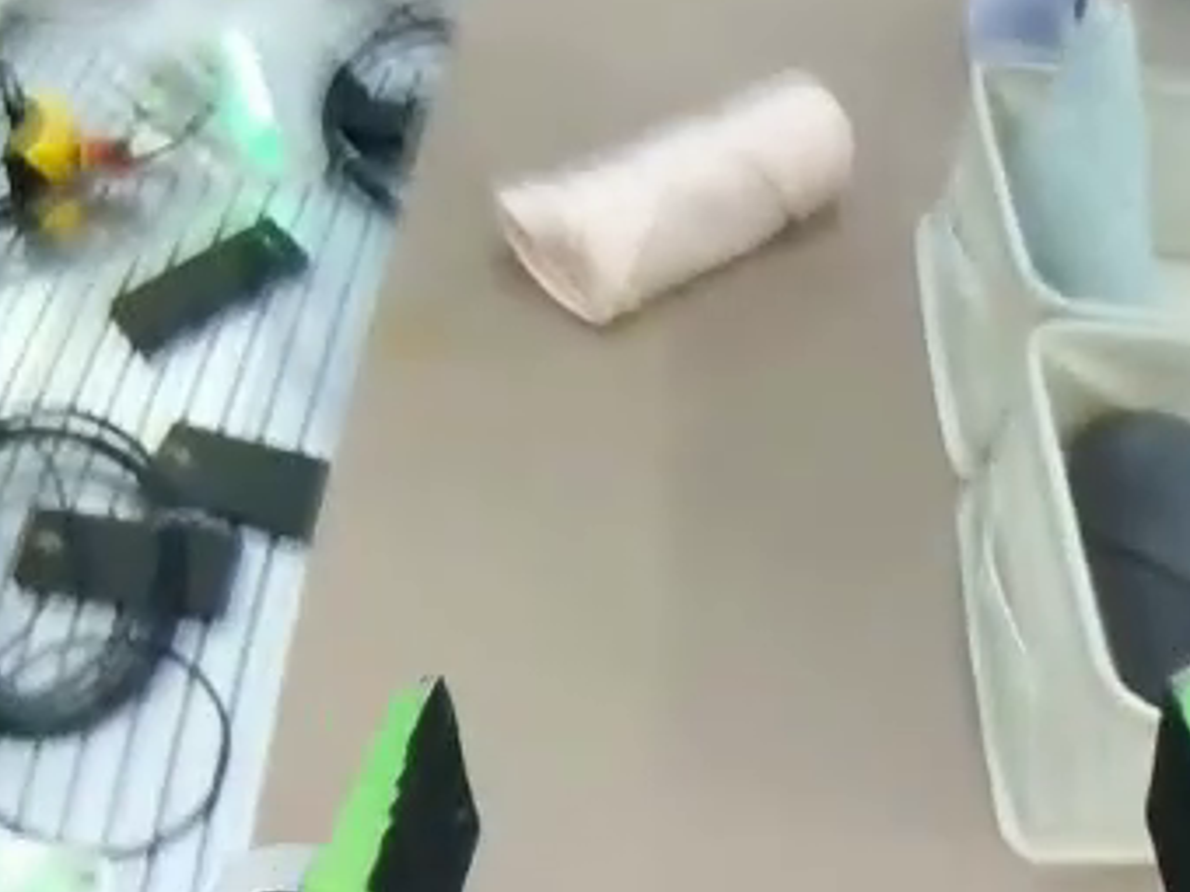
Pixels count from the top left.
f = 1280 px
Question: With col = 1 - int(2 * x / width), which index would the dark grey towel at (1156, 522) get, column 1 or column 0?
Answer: column 0

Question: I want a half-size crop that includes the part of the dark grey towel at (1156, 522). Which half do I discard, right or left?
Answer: left

